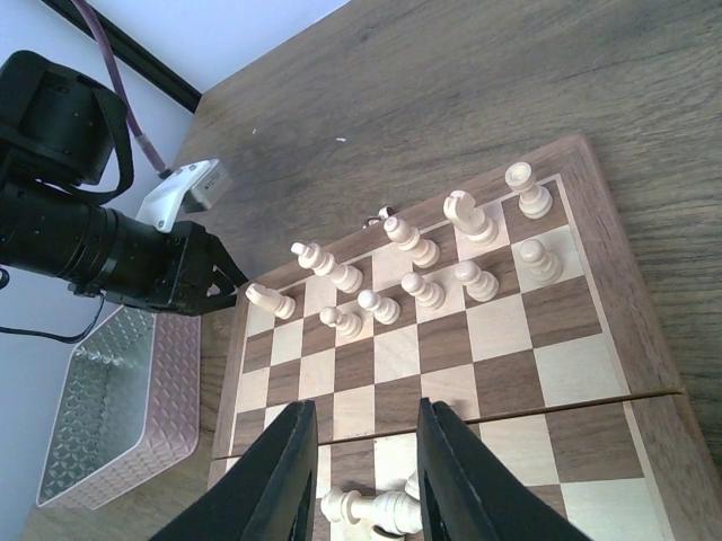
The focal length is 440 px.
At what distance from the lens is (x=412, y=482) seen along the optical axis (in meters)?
0.202

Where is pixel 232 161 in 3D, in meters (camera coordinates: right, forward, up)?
(-0.162, 0.565, 0.140)

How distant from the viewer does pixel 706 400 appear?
0.180 meters

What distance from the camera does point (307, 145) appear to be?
18.30 inches

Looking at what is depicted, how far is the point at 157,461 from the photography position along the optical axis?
0.362 meters

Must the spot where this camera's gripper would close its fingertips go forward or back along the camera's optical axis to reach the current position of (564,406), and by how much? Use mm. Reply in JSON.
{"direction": "forward", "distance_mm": 94}

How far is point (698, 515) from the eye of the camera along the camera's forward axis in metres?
0.149

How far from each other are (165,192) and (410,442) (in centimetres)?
26.6

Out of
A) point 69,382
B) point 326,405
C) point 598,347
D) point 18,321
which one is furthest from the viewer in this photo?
point 18,321

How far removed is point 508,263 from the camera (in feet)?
0.766

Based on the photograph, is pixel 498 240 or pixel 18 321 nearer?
pixel 498 240

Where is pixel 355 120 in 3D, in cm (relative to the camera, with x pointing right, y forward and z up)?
(-0.3, 42.8, 14.7)

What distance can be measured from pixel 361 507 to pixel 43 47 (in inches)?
30.36

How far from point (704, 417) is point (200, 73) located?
2.697ft

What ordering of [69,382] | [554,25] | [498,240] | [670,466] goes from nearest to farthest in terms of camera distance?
[670,466] → [498,240] → [554,25] → [69,382]

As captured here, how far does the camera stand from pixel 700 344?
188mm

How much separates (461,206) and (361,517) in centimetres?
16.2

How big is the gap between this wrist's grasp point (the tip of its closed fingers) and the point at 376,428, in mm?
156

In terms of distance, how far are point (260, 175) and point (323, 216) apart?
5.79 inches

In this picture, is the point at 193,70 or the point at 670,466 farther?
the point at 193,70

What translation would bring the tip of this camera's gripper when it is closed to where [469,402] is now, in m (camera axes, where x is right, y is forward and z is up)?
(0.053, 0.120, -0.031)

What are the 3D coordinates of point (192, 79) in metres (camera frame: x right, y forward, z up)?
(-0.297, 0.779, 0.341)

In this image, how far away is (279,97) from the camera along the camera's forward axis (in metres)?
0.559

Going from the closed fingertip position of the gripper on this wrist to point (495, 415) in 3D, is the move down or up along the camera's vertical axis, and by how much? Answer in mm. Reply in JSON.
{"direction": "down", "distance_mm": 33}

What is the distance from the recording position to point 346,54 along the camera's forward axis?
1.623 ft

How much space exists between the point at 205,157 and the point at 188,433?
40.6 cm

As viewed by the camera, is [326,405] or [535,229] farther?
[326,405]
